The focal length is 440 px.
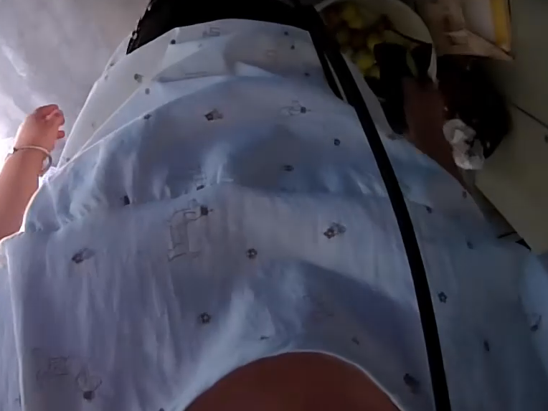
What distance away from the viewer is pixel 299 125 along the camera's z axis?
0.898 ft

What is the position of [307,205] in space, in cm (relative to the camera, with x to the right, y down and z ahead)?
(1.7, 0.0, 22.5)

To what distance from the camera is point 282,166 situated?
24.9 centimetres

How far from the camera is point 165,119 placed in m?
0.244

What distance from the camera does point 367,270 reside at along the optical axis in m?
0.215

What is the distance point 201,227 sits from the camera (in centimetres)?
20.6

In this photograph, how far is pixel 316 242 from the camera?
221mm

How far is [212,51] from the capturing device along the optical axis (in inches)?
12.52

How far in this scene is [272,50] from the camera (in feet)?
1.132

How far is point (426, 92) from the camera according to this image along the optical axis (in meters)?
0.617
